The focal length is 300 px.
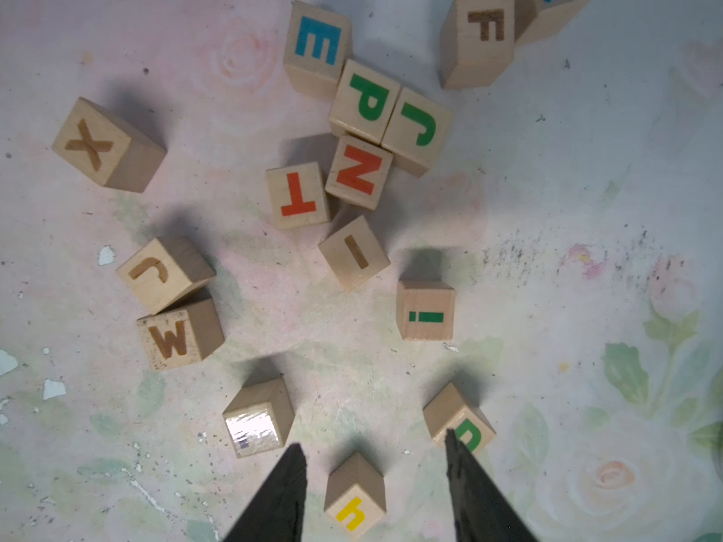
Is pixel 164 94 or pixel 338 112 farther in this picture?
pixel 164 94

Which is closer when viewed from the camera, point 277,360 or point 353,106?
point 353,106

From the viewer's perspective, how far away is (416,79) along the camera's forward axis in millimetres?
187

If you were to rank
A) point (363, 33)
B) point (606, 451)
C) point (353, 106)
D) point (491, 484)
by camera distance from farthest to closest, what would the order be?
point (606, 451), point (363, 33), point (353, 106), point (491, 484)

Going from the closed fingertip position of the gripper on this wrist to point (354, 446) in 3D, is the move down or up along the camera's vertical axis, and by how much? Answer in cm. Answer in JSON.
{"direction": "down", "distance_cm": 6.5}

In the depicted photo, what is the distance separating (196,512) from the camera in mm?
221

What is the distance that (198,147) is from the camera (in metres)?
0.190

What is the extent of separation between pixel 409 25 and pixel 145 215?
0.639 feet

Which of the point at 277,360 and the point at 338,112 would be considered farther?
the point at 277,360

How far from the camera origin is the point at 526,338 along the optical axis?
208mm

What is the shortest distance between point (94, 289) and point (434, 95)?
245mm

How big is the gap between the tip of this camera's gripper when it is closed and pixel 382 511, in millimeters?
133

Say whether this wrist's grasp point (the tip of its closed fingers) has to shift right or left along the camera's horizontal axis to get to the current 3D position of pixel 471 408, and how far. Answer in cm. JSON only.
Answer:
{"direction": "right", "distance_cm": 6.5}

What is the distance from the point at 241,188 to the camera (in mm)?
193

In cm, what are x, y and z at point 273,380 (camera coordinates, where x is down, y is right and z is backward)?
(7.0, -5.9, -20.5)

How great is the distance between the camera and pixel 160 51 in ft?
0.603

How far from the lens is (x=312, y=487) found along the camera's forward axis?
0.719 ft

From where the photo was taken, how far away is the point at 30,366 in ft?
0.676

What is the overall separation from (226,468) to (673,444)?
332 millimetres

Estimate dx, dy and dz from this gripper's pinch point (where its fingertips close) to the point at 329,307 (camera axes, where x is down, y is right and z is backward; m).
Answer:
(-0.030, -0.024, -0.110)

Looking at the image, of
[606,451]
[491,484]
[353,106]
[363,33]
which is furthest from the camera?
[606,451]

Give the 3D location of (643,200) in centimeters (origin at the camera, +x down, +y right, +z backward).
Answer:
(-4.3, 18.6, -19.8)

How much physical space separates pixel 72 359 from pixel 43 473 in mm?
85

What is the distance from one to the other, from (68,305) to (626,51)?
1.259ft

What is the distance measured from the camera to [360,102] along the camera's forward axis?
0.161 metres

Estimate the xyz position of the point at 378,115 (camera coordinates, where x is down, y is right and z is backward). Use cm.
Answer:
(-7.6, 0.9, -16.1)

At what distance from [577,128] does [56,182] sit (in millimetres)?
326
